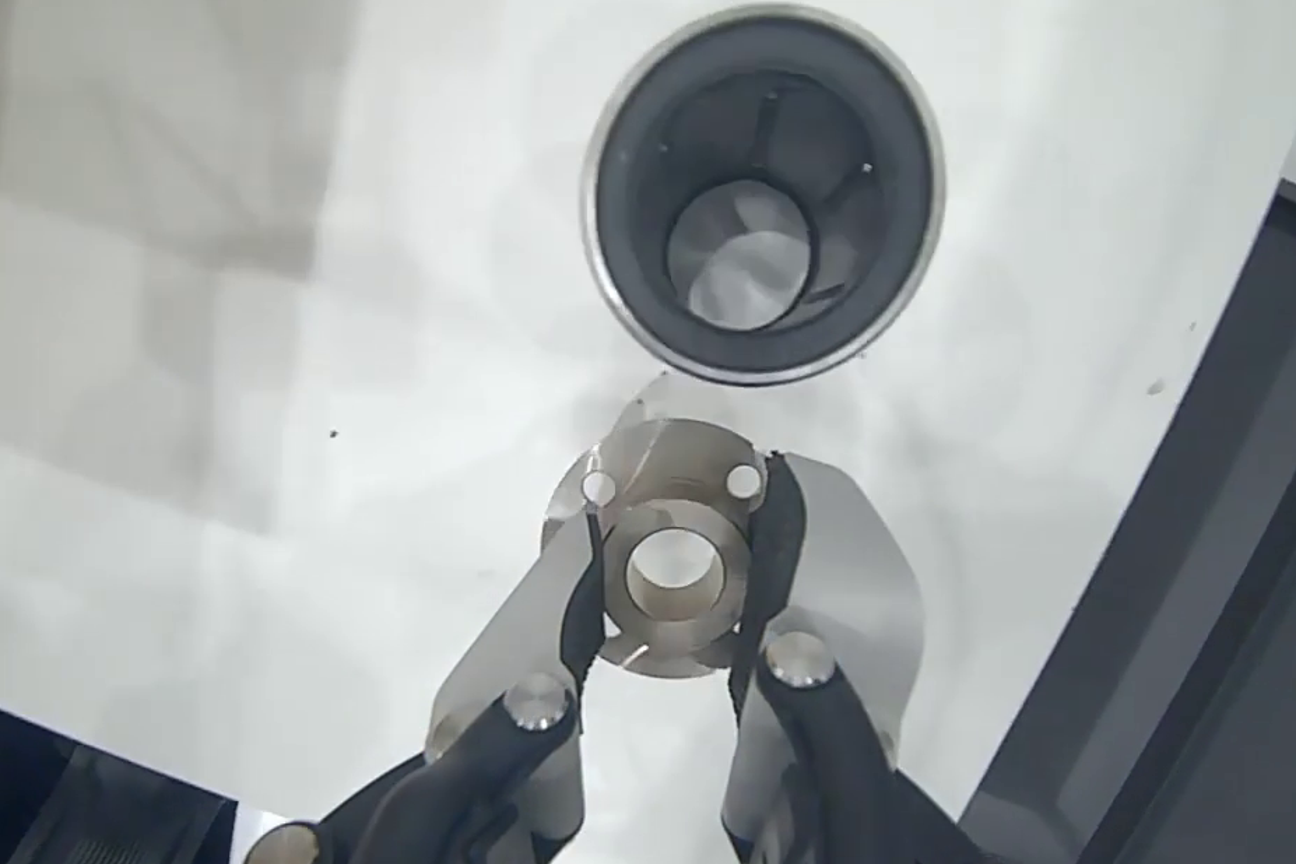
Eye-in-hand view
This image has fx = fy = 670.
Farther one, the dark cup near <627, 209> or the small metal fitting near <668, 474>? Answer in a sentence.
Checking the dark cup near <627, 209> against the small metal fitting near <668, 474>, the farther from the camera turns out to be the small metal fitting.
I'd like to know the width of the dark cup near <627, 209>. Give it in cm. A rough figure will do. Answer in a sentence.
A grasp on the dark cup near <627, 209> requires a jaw opening of about 5 cm.
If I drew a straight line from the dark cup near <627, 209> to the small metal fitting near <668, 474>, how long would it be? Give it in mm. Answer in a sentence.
From the dark cup near <627, 209> to the small metal fitting near <668, 474> it is 47 mm.
